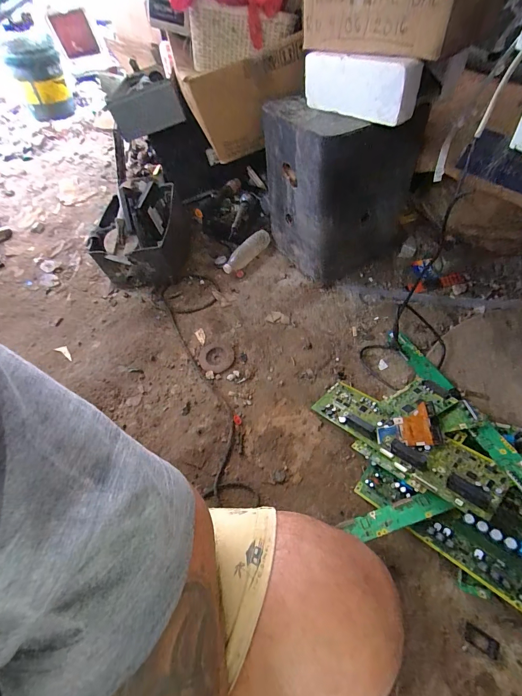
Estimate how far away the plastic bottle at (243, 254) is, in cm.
107.9
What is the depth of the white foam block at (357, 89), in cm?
71.1
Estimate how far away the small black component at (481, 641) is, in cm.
52.3
